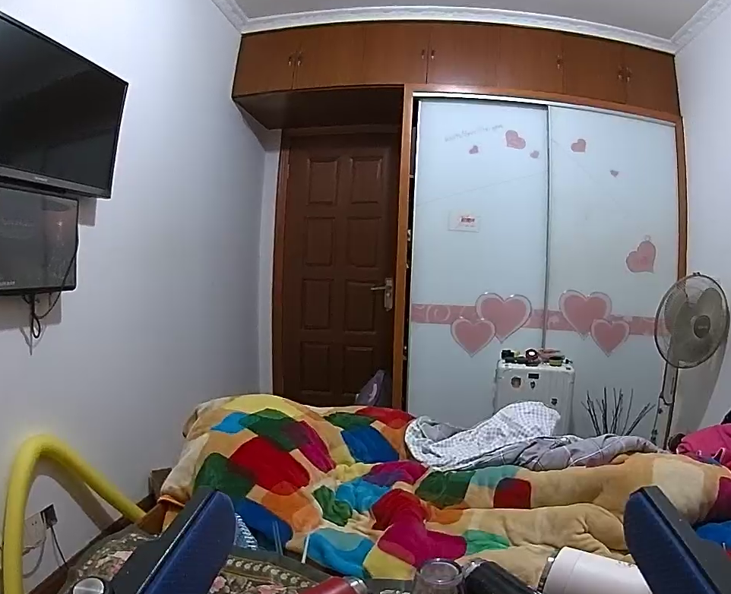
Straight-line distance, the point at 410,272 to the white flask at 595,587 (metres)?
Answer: Approx. 2.07m.
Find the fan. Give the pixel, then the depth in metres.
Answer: 690,317, 1.65m
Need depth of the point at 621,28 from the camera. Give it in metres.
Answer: Approx. 2.11m.
